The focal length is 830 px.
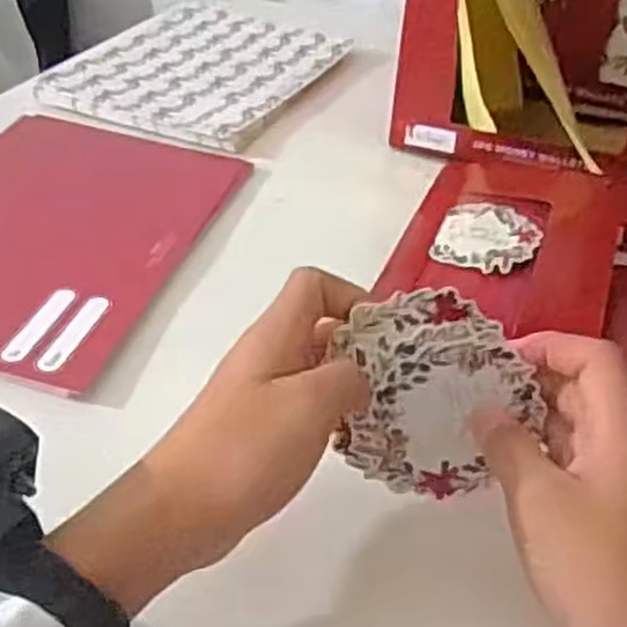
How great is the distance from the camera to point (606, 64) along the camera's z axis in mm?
700

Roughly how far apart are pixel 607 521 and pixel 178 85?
20.08 inches

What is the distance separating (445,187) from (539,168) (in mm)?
73

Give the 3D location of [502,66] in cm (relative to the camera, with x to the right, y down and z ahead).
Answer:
(11.6, -15.2, 53.3)

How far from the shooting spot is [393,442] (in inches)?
13.05

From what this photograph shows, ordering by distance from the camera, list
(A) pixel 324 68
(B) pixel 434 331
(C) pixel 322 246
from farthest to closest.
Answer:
(A) pixel 324 68
(C) pixel 322 246
(B) pixel 434 331

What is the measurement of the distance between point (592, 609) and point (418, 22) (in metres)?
0.426

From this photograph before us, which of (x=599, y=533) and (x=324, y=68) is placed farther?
(x=324, y=68)

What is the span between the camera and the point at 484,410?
1.089ft

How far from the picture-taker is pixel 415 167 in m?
0.602

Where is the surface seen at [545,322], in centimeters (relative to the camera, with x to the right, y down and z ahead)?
(11.9, 0.5, 44.7)

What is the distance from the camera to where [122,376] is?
0.399m

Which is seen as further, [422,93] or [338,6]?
[338,6]

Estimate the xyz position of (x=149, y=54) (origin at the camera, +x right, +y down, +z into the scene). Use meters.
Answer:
(-0.142, -0.224, 0.716)

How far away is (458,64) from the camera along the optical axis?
58.6cm

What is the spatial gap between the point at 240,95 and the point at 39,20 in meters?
0.460

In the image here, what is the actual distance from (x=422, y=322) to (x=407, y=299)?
11 millimetres

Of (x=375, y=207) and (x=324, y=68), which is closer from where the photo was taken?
(x=375, y=207)

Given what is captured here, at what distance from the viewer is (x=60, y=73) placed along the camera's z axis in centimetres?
65.7

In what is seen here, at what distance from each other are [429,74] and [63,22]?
0.606m

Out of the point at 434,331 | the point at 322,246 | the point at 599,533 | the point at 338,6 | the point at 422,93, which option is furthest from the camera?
the point at 338,6

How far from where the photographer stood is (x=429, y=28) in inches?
22.81

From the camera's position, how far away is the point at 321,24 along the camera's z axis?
93.4 cm
